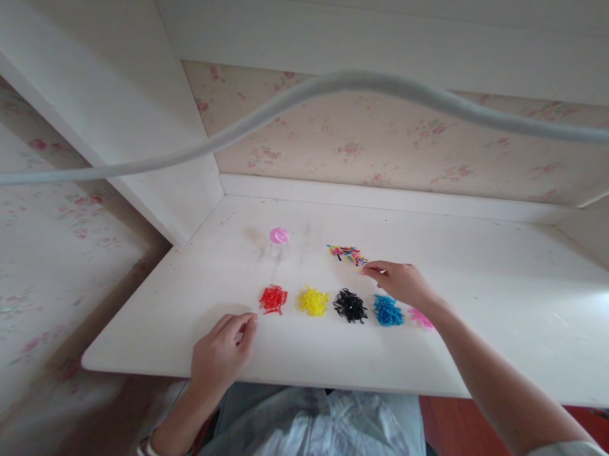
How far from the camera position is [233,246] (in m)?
0.514

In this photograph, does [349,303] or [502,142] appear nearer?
[349,303]

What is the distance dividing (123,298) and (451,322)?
648 mm

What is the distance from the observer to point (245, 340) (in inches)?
12.36

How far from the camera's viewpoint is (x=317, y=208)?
643 mm

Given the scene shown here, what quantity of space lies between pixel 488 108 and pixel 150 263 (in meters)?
0.941

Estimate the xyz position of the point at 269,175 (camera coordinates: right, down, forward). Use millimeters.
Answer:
(-107, -217, 616)

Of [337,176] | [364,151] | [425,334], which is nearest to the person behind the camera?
[425,334]

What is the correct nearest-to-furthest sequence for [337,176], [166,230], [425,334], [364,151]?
[425,334] < [166,230] < [364,151] < [337,176]

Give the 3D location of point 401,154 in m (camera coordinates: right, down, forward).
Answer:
(0.259, -0.258, 0.514)

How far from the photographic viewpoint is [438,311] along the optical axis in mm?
277

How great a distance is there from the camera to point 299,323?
0.374 m

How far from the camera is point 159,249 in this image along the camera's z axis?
0.573 m

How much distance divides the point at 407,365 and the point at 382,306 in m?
0.119

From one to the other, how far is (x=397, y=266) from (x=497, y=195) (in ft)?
2.082

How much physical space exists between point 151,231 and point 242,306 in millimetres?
366

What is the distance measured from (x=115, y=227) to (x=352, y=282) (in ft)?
1.735

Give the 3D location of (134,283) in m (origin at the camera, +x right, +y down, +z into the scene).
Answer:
(-0.412, 0.178, 0.491)

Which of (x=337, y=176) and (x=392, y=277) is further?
(x=337, y=176)

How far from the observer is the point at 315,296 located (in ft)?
1.322

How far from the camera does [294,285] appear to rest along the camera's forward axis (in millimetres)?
436

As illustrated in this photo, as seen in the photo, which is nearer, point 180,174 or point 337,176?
point 180,174

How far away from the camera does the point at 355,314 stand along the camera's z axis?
1.276 feet
